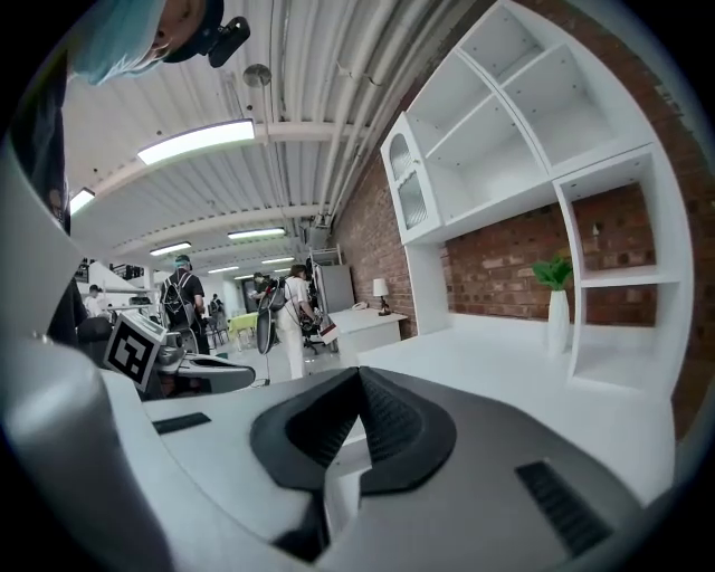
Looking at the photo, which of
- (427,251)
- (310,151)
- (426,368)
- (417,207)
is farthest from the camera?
(310,151)

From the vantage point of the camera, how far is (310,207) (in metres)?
3.29

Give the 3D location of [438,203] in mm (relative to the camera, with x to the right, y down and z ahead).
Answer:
(327, -332, 619)

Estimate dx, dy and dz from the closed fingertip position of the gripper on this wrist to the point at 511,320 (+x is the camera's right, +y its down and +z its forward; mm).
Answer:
(678, 104, 482)

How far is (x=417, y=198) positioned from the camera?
718mm

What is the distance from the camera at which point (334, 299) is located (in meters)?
2.90

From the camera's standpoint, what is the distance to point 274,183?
2350 millimetres

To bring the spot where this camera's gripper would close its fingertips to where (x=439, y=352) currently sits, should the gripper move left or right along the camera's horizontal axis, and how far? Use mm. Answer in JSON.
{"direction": "right", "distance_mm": 349}

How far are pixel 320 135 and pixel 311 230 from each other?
8.641 feet

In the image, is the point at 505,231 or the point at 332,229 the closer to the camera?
the point at 505,231

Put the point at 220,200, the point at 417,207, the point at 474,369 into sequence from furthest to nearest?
the point at 220,200, the point at 417,207, the point at 474,369

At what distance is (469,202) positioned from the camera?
67.4 centimetres

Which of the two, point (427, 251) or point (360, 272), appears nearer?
point (427, 251)

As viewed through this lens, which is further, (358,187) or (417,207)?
(358,187)

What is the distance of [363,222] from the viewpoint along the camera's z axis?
87.30 inches

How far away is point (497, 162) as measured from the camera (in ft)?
1.67

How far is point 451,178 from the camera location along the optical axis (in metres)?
0.66

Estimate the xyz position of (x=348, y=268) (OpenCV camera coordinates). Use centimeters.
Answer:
(-20.0, -28.9, 305.4)

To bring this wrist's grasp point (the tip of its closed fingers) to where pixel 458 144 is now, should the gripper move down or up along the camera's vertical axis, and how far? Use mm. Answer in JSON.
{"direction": "up", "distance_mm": 629}

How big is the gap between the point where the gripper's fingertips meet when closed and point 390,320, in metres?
1.46

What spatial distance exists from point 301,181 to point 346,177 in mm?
958

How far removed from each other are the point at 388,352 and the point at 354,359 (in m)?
0.69

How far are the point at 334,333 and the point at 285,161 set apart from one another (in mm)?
2505

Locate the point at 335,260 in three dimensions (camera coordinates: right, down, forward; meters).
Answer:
(-0.506, -0.515, 3.625)

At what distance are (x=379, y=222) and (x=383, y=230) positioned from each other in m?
0.13

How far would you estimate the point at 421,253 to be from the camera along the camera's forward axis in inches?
36.36

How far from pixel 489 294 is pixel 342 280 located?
8.020 feet
